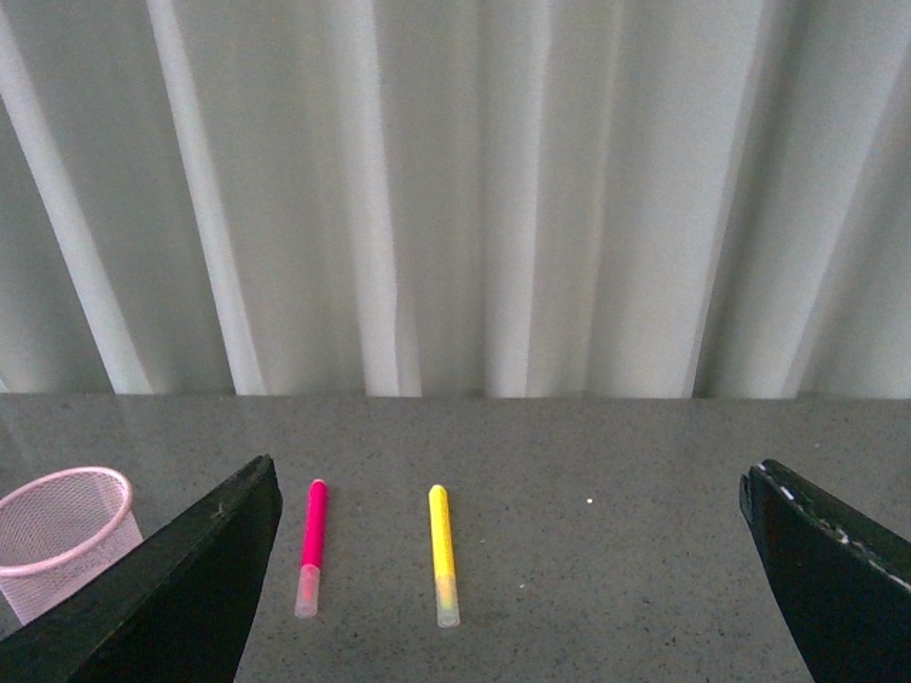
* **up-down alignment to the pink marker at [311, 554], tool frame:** down: 289 millimetres
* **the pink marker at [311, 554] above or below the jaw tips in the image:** below
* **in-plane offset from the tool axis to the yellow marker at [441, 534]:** left: 20 millimetres; down: 286 millimetres
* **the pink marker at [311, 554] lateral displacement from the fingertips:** left: 122 millimetres
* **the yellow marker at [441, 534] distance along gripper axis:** 242 millimetres
